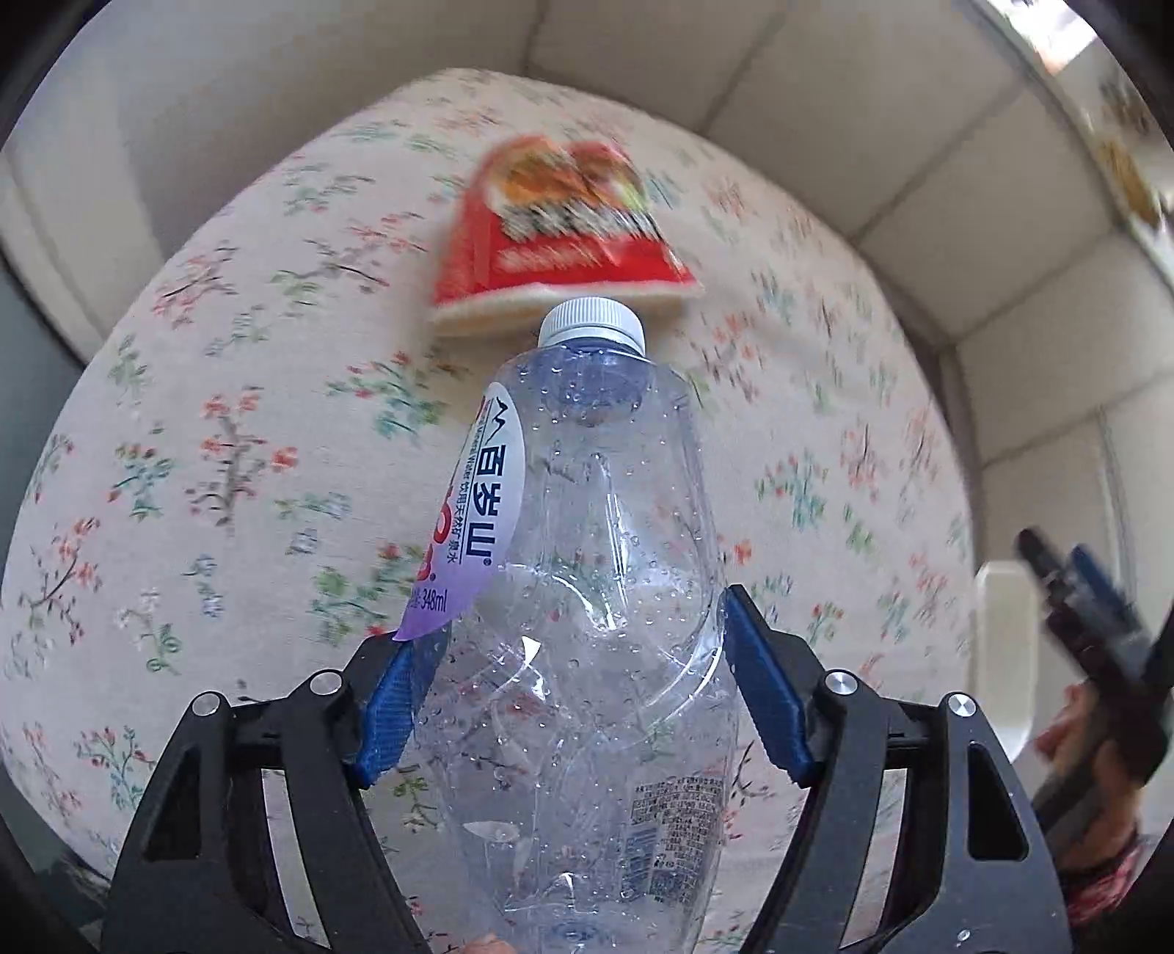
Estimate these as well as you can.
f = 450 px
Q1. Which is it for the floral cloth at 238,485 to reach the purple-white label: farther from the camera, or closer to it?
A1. Closer

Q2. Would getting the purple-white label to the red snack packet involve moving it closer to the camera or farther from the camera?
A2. Farther

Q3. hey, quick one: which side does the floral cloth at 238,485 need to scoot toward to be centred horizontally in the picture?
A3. Right

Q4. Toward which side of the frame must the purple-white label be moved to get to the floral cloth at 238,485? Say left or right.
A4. Left

